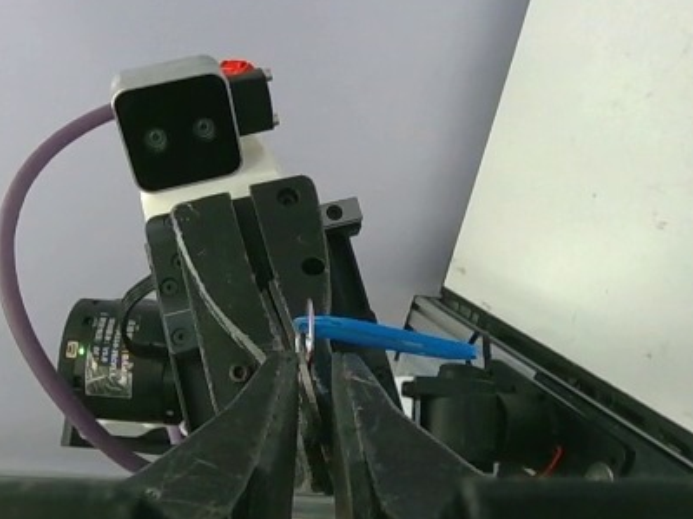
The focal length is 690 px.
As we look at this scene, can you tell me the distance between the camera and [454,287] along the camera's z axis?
2.716ft

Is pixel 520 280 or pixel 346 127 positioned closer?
pixel 520 280

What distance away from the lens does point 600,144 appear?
0.647m

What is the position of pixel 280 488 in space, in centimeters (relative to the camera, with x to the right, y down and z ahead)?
(-1.0, 3.5, 10.3)

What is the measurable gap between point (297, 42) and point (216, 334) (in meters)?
0.606

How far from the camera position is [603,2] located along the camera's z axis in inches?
26.81

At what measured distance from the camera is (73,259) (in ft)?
2.389

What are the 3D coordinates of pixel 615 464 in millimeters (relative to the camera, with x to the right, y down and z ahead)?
(216, 165, 548)

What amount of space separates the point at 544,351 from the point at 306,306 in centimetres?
51.1

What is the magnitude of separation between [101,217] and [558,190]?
476mm

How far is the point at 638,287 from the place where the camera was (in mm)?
573

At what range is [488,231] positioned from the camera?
78.5 cm

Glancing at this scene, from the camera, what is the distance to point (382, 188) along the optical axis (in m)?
0.848

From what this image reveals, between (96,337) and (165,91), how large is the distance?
0.119m

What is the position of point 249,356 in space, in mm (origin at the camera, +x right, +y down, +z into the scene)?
(-31, 31, 218)

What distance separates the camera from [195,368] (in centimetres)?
23.3

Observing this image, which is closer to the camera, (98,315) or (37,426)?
(98,315)

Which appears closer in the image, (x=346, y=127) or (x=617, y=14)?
(x=617, y=14)

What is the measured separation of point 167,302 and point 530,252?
54.0 cm

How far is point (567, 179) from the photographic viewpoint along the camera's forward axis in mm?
681

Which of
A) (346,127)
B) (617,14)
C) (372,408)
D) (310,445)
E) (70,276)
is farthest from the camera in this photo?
(346,127)

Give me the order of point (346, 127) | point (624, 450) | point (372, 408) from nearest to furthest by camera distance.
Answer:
point (372, 408), point (624, 450), point (346, 127)

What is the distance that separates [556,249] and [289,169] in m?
0.315
